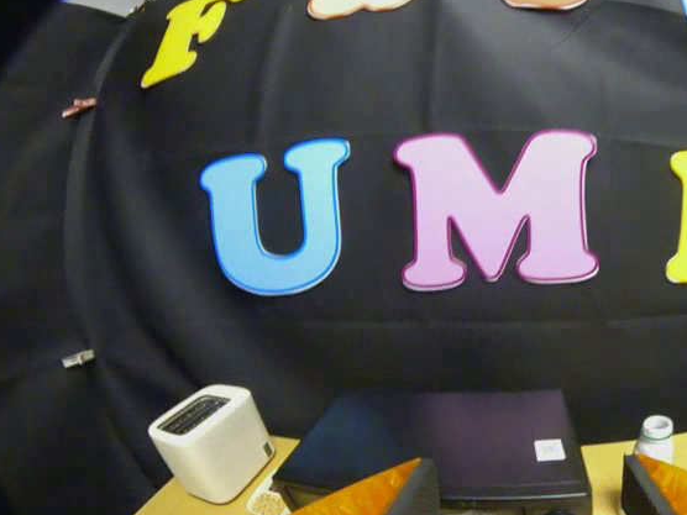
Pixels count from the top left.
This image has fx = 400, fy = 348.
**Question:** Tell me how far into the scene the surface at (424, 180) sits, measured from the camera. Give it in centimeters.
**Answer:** 74.8 cm

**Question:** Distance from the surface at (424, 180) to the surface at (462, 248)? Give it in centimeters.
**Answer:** 16.6 cm

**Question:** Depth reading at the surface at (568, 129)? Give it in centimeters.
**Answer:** 65.5 cm

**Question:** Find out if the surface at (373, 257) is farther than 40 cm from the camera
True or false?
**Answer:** true

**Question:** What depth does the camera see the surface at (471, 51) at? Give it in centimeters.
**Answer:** 69.9 cm

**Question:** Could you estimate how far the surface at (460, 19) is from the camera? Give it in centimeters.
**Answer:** 69.9 cm

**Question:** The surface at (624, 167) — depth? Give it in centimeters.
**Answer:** 62.6 cm

